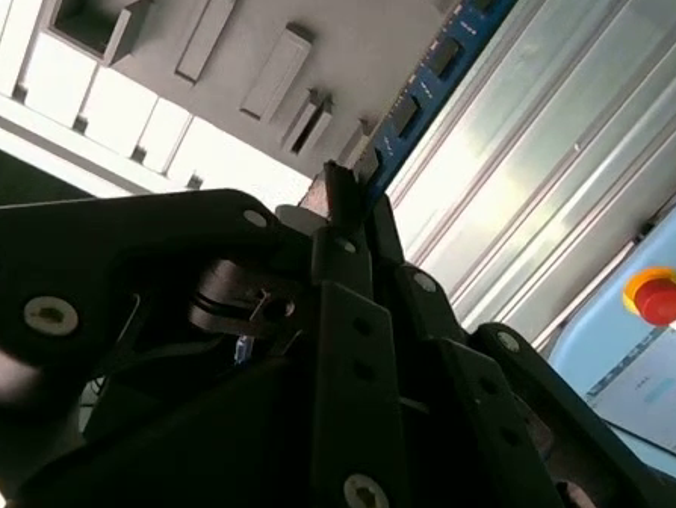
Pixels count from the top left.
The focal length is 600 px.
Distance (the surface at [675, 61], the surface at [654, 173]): 70 mm.
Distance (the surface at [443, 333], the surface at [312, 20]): 260 mm.
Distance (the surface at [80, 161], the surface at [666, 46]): 360 mm.
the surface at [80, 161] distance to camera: 378 mm.
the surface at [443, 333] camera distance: 119 mm.
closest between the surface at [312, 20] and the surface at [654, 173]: The surface at [312, 20].
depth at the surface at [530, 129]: 372 mm.
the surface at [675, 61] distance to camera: 353 mm.
